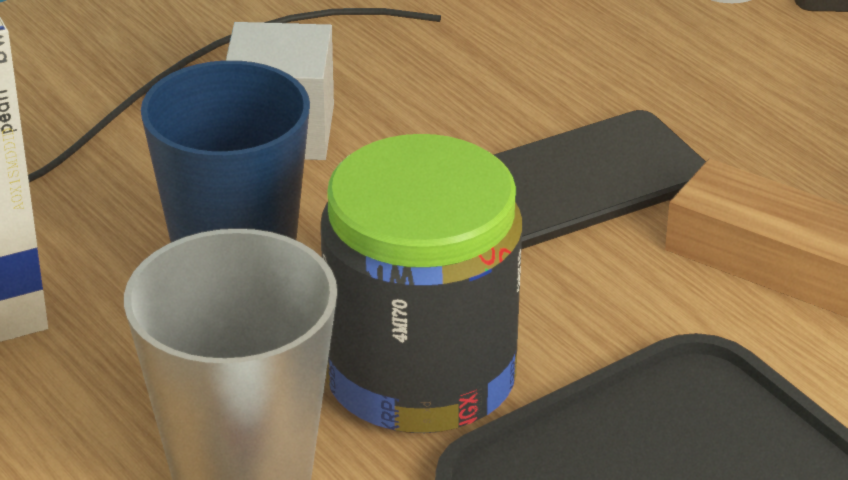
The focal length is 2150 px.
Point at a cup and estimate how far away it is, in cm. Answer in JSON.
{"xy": [228, 122], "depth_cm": 103.6}
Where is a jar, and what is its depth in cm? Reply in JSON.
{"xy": [422, 282], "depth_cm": 90.9}
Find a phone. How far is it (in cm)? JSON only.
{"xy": [597, 174], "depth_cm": 111.3}
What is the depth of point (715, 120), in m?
1.167
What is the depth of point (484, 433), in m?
0.955
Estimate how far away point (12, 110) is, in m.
0.947
